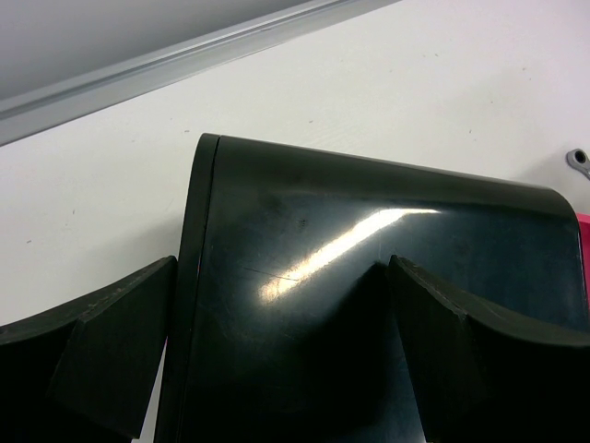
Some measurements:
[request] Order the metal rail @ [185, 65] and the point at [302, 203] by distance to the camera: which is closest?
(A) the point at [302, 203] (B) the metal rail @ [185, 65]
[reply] (A) the point at [302, 203]
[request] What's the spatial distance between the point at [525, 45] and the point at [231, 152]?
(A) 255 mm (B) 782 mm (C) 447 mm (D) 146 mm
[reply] (C) 447 mm
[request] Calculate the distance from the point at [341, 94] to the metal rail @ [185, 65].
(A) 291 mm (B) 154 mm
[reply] (B) 154 mm
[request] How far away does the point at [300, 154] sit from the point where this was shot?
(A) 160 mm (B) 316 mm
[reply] (A) 160 mm
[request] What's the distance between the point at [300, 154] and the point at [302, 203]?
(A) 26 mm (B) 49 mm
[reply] (A) 26 mm
